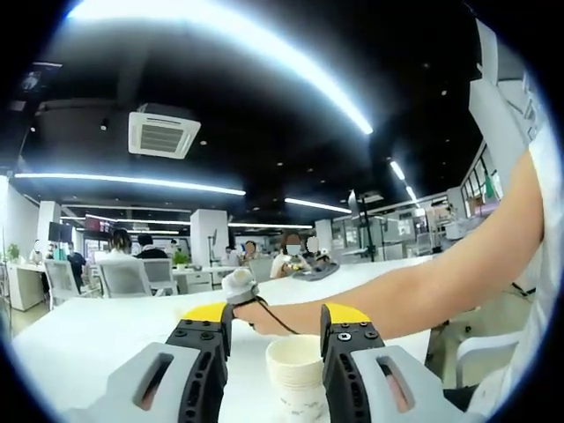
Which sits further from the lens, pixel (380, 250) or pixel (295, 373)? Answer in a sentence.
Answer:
It's pixel (380, 250).
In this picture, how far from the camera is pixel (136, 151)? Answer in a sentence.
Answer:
It's about 1.91 m away.
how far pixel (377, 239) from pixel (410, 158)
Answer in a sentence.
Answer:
That's roughly 2.31 m.
